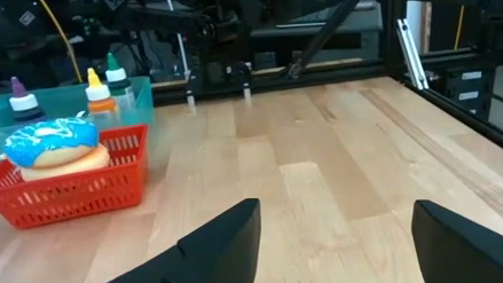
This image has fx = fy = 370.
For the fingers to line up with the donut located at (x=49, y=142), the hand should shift 10 inches to the left.
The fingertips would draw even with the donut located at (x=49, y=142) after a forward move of 10 inches.
